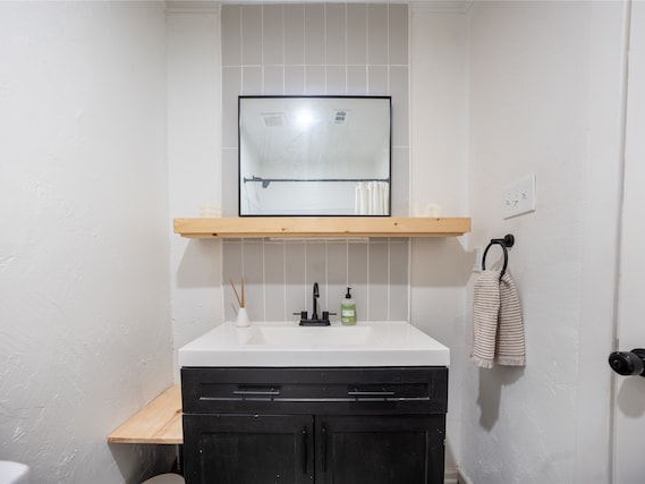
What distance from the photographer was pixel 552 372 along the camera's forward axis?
81cm

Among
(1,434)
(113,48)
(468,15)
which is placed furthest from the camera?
(468,15)

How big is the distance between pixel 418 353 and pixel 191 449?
818 mm

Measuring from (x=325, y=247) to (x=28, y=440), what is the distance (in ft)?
3.66

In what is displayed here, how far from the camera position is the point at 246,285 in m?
1.41

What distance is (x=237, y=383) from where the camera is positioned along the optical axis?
38.1 inches

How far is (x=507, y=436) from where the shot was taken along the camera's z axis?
1.03 meters

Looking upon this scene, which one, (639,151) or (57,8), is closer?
(639,151)

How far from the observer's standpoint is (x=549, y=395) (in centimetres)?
82

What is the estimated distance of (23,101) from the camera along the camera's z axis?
2.51ft

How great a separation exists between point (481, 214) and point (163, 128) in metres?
1.50

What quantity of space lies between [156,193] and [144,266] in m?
0.34

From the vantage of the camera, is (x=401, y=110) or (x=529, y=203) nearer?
(x=529, y=203)

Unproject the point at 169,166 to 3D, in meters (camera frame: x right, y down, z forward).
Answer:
(-0.74, -0.37, 1.41)

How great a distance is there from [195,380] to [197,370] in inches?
1.3

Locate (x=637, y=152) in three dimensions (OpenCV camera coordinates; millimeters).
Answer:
(674, -191, 604)

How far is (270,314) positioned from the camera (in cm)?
140

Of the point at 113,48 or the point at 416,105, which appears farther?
the point at 416,105

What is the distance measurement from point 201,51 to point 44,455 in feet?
5.33

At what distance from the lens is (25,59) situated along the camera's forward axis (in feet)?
2.54

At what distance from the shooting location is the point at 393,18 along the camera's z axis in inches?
54.4

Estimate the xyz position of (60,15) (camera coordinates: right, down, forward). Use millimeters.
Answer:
(-774, -670, 874)

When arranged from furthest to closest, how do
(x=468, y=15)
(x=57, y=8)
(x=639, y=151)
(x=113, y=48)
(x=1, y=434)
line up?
1. (x=468, y=15)
2. (x=113, y=48)
3. (x=57, y=8)
4. (x=1, y=434)
5. (x=639, y=151)
